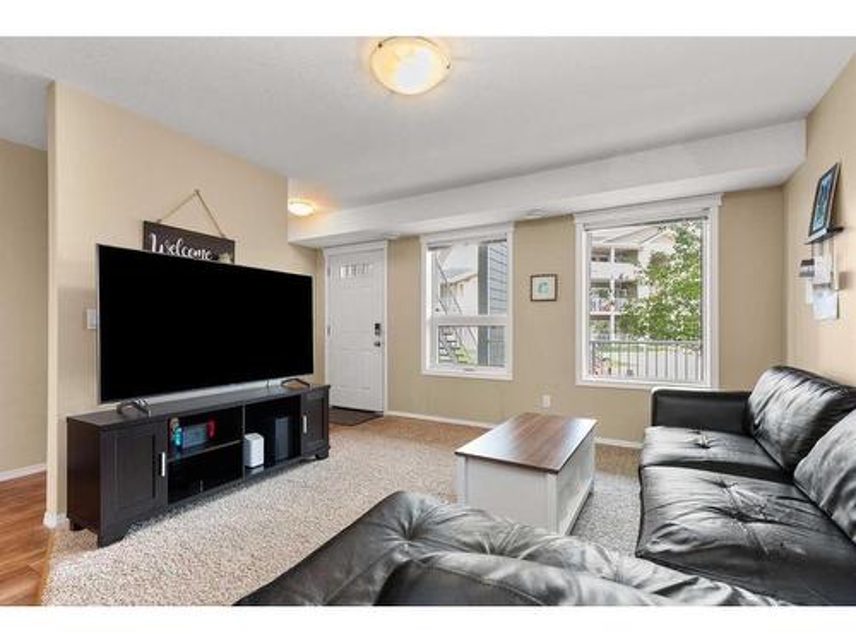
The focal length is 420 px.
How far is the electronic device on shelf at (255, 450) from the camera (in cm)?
277.7
